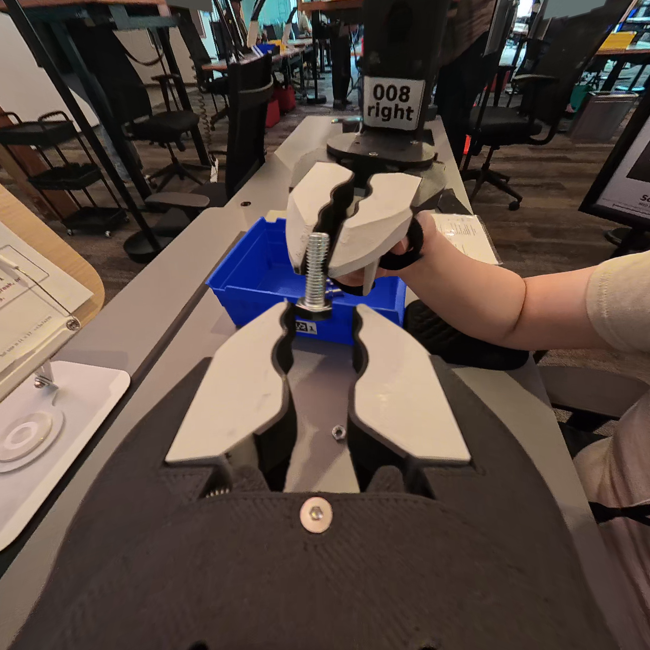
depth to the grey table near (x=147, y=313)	51.3 centimetres
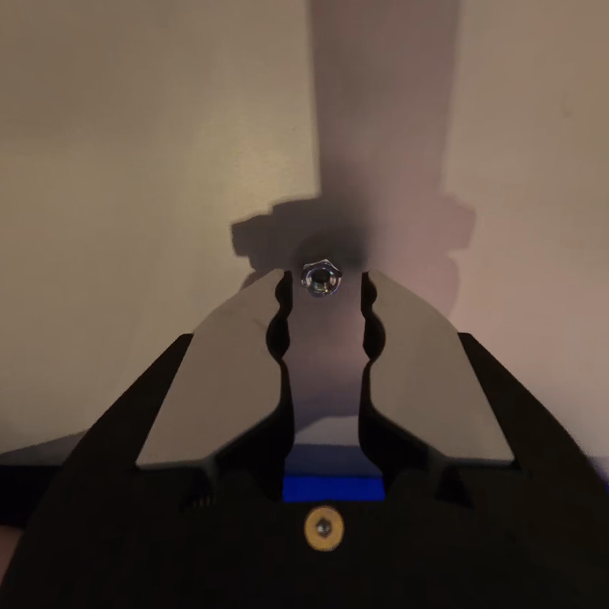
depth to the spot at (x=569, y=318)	15.9 centimetres
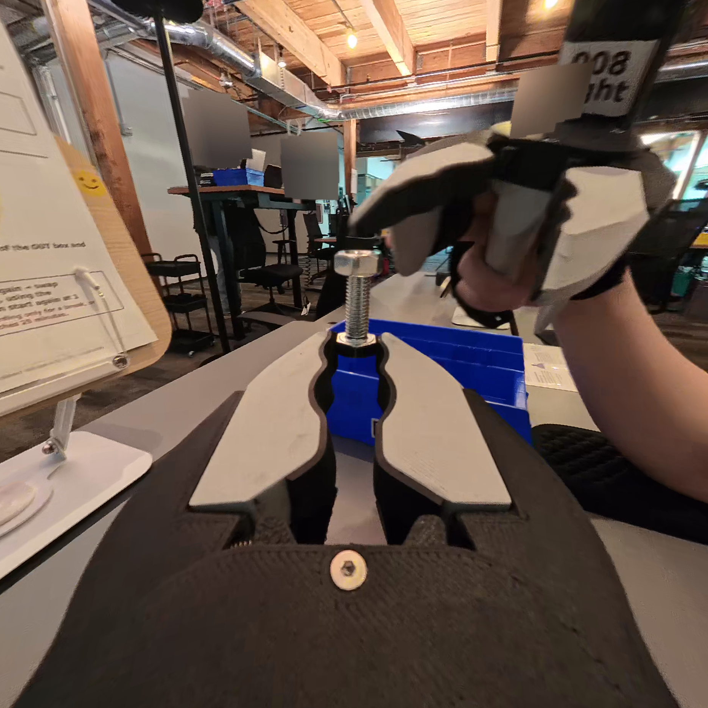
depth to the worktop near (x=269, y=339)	74.5 centimetres
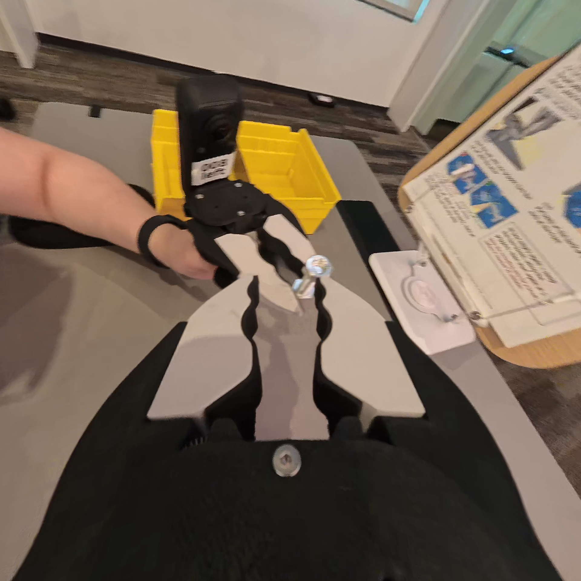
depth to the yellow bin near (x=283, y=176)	58.1 centimetres
